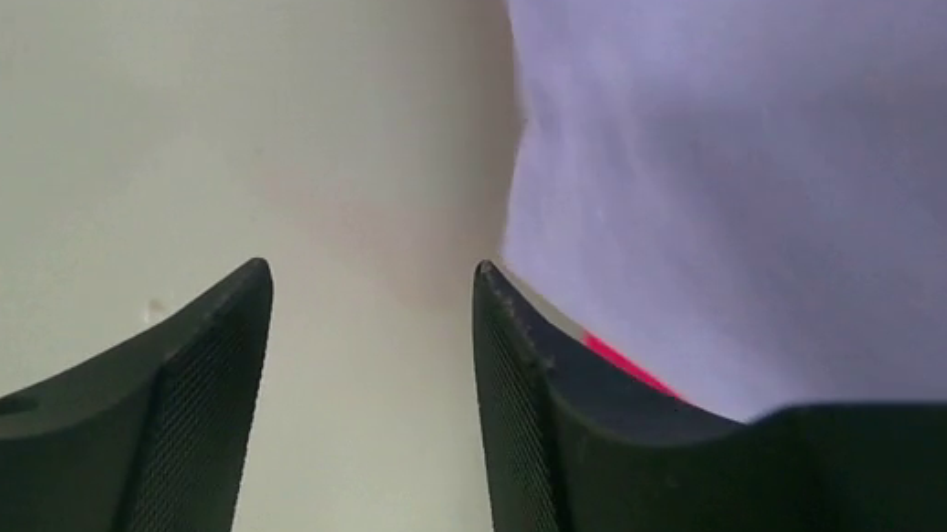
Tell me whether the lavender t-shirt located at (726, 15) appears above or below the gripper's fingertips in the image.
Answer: above
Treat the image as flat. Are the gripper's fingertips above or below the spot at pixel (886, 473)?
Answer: above
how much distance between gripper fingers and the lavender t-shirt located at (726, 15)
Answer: 10.6 centimetres
